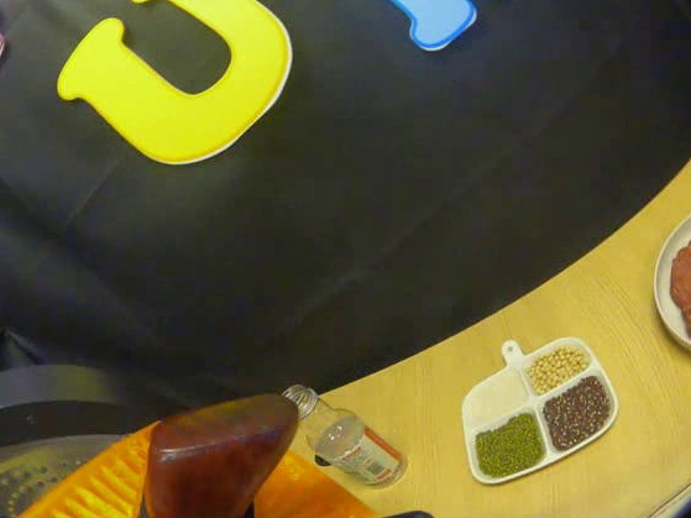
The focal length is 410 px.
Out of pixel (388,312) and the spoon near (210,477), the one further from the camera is pixel (388,312).
